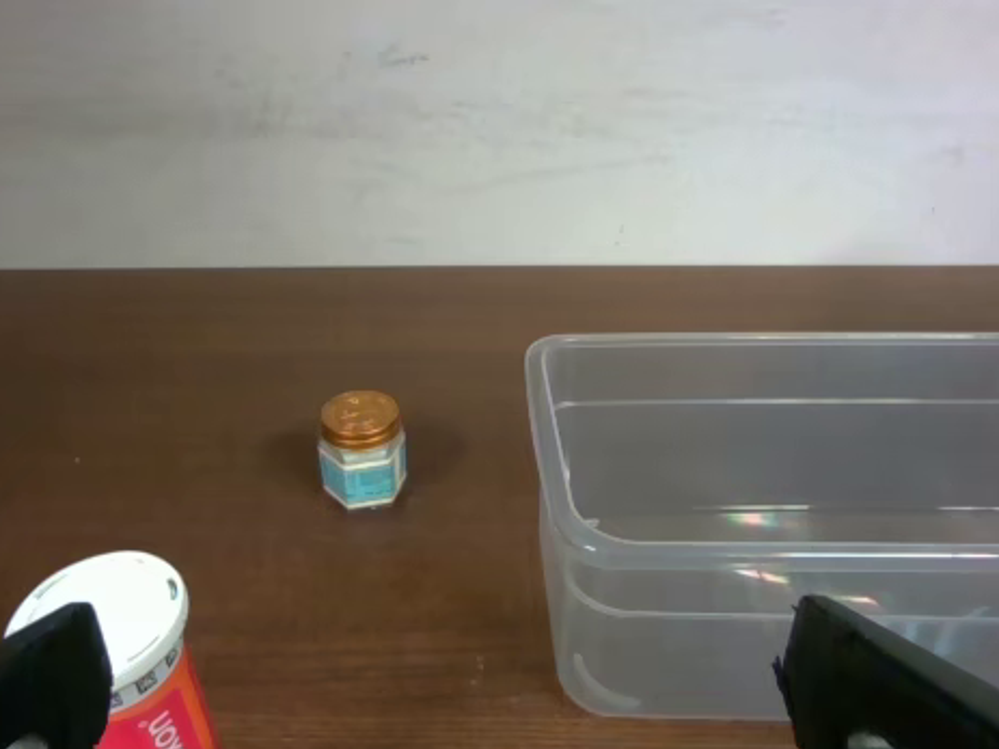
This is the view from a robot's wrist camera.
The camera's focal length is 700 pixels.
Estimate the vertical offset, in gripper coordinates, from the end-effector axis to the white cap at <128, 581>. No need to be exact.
It's 0.04 m down.

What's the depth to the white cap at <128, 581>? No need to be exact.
About 0.16 m.

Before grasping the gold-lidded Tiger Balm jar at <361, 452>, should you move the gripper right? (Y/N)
N

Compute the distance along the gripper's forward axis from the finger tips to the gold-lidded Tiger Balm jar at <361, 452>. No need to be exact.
0.22 m from the fingertips.

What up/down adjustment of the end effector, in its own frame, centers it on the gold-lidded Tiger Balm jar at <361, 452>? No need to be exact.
Move 0.10 m down.

